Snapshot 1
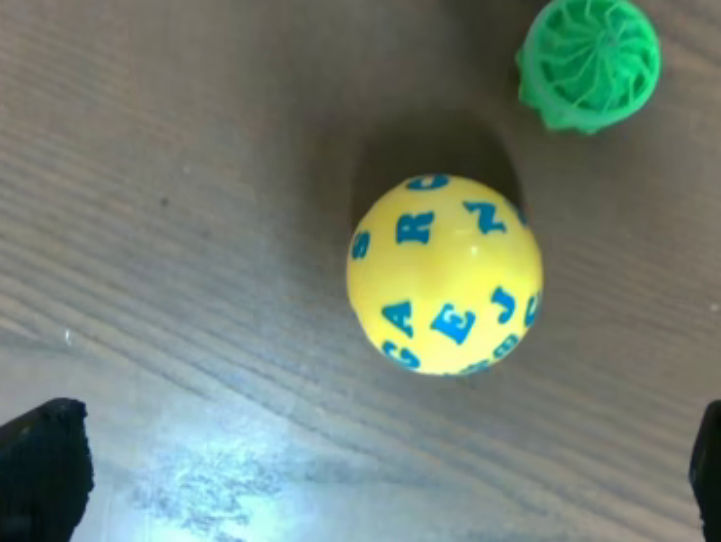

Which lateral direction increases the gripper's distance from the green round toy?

left

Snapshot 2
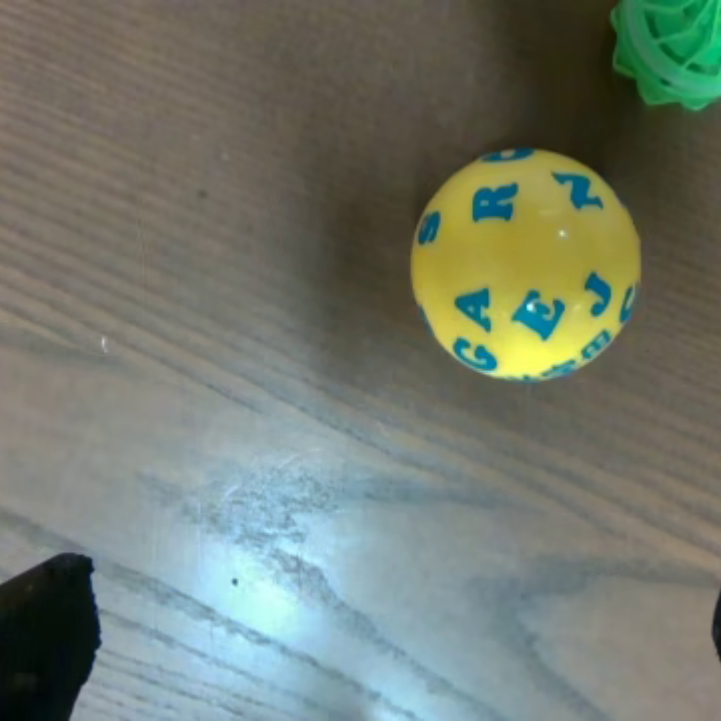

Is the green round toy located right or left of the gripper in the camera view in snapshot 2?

right

